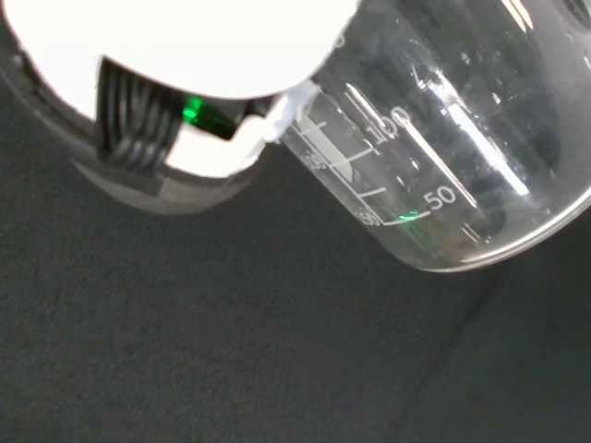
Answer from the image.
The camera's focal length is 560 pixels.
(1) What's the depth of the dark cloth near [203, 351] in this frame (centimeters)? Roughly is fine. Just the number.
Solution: 29
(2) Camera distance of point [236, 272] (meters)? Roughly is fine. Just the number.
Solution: 0.28
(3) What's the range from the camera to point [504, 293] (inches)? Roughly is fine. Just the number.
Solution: 13
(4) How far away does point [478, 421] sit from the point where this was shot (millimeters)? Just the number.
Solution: 355
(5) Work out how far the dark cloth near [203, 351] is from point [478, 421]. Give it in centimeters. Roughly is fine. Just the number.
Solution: 18
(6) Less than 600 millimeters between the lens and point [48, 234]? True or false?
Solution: true
